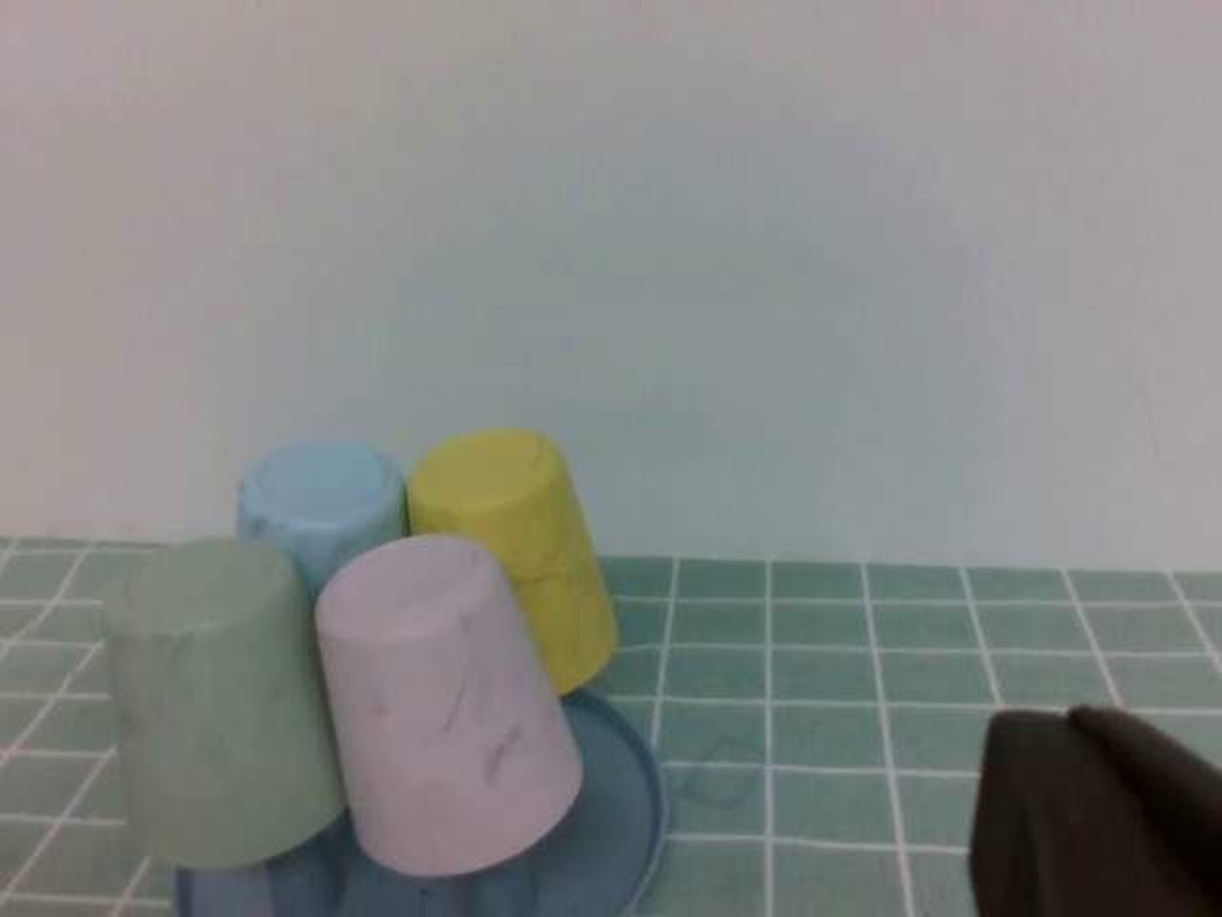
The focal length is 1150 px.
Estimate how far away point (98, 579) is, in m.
0.603
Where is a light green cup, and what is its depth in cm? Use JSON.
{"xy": [226, 744], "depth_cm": 34.1}
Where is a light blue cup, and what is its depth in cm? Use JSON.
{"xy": [325, 501], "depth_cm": 38.5}
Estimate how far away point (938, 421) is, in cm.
53.6
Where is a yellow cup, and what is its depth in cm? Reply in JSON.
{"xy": [493, 488], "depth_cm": 38.5}
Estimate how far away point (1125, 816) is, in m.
0.092
